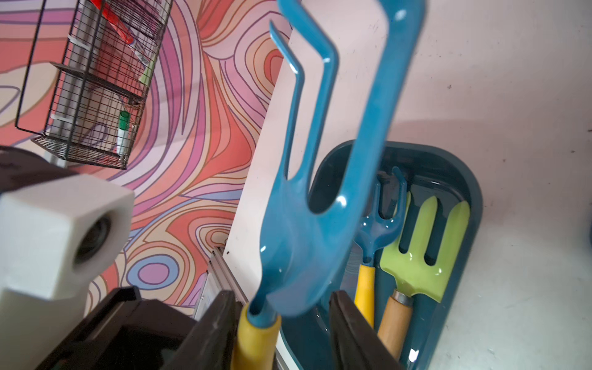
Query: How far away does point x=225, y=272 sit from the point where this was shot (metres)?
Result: approximately 0.525 metres
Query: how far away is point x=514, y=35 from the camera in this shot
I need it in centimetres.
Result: approximately 20.2 centimetres
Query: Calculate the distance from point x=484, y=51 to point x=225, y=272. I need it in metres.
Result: approximately 0.584 metres
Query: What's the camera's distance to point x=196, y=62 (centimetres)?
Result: approximately 50.0 centimetres
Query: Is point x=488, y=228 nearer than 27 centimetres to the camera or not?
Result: yes
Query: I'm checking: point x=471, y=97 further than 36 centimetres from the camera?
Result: no
